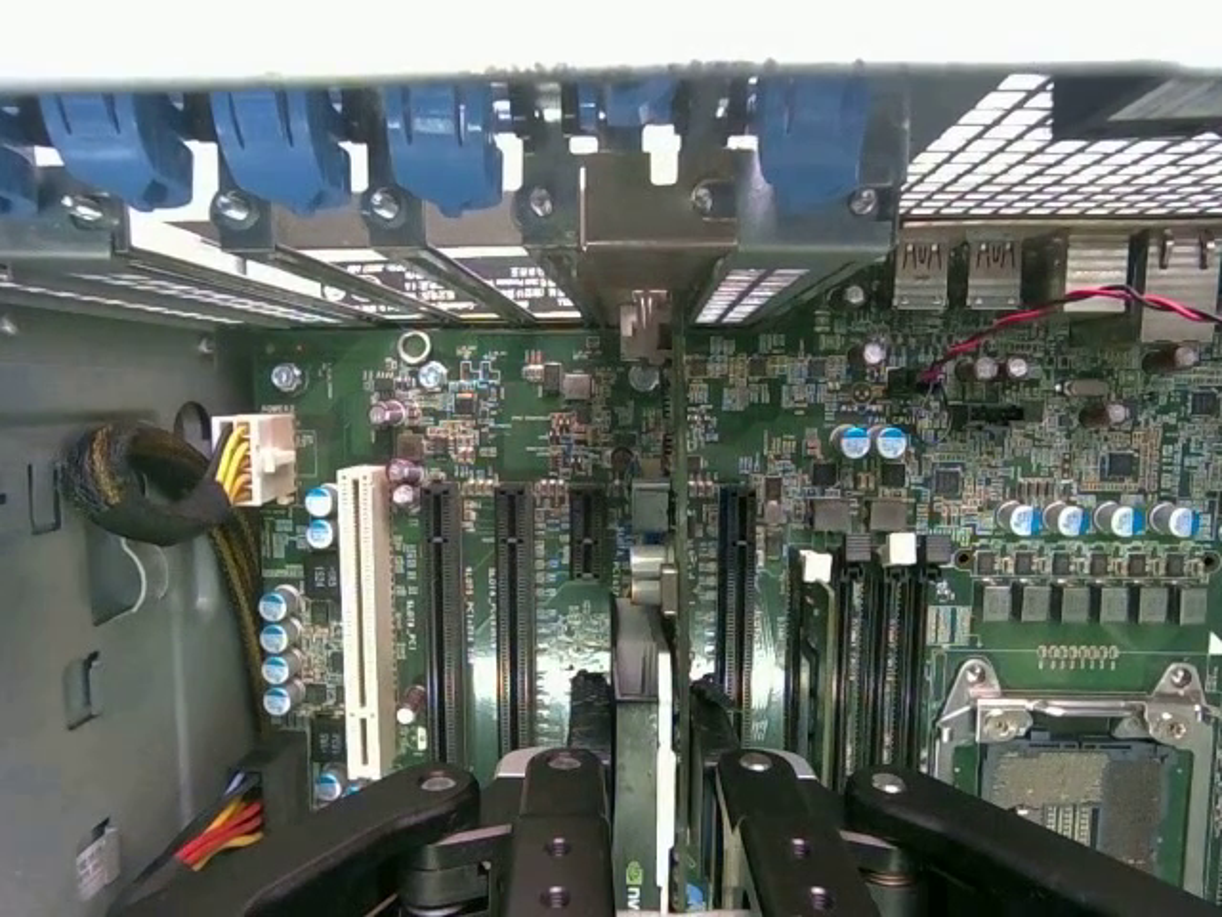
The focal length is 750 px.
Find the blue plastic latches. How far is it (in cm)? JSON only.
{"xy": [442, 142], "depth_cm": 8.3}
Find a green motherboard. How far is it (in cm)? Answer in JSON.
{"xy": [900, 402], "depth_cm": 20.3}
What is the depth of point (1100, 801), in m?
0.21
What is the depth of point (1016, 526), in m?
0.20
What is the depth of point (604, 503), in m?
0.21
